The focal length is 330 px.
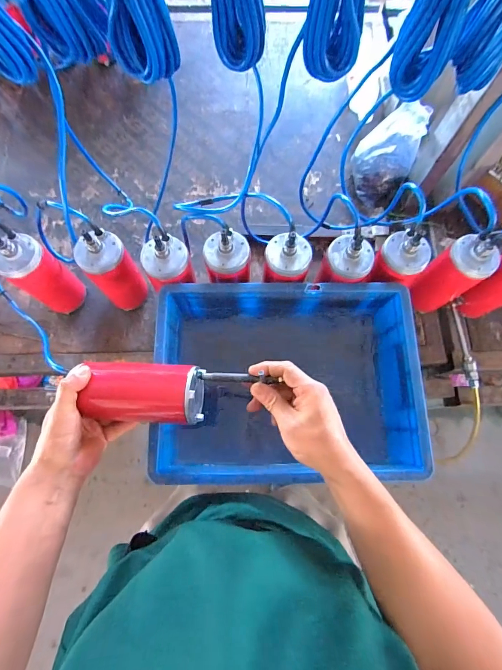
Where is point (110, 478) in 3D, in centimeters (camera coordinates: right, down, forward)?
(-55.9, 57.0, 130.4)

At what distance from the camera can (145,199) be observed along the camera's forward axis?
29.14 inches

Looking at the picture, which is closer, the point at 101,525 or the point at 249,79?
the point at 249,79

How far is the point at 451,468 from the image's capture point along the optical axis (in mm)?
1284

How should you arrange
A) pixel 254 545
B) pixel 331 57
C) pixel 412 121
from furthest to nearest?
pixel 412 121, pixel 331 57, pixel 254 545

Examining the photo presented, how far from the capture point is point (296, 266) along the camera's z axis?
521 mm

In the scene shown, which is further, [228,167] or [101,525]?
[101,525]

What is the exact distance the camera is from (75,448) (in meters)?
0.400

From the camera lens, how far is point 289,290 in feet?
1.730

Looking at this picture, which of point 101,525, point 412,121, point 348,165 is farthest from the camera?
point 101,525

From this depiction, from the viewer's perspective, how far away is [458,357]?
2.099 ft

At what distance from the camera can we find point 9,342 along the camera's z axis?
25.42 inches

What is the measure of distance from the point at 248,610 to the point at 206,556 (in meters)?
0.067

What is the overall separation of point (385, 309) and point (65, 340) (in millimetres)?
606

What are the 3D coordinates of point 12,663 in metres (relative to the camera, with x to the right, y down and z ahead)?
(-0.222, 0.306, 0.306)

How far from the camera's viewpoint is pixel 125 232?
0.716 m

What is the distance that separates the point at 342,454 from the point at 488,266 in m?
0.391

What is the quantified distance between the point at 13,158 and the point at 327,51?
747 millimetres

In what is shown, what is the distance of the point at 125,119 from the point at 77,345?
554 mm

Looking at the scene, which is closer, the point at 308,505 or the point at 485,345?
the point at 308,505

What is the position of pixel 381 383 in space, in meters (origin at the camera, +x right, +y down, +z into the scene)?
(0.232, 0.087, 0.584)

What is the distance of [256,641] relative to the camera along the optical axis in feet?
0.748

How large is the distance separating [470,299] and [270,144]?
1.828 feet
